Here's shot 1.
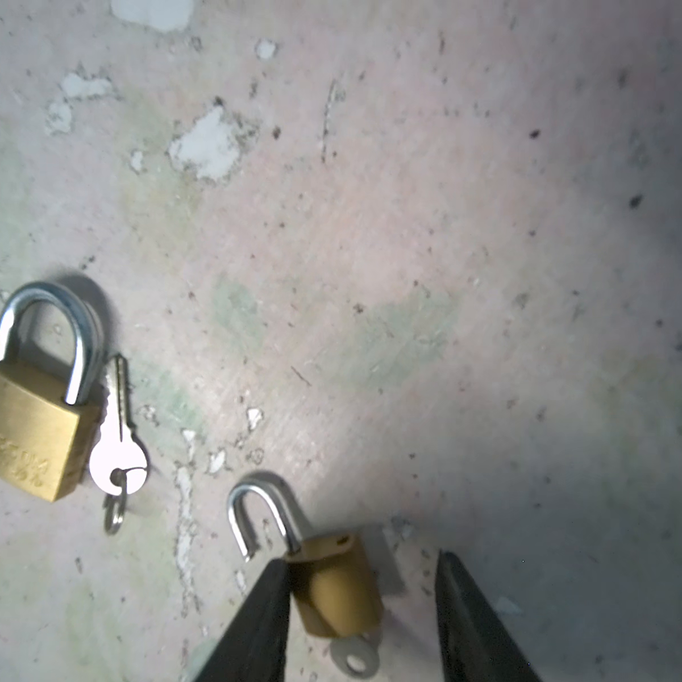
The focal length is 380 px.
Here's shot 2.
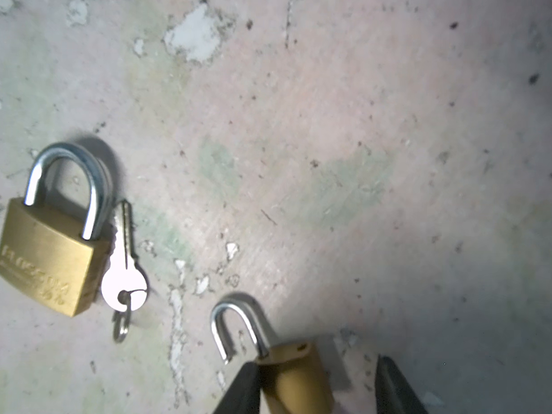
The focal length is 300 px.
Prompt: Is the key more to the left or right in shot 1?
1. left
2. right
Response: 1

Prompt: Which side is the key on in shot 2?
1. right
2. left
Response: 2

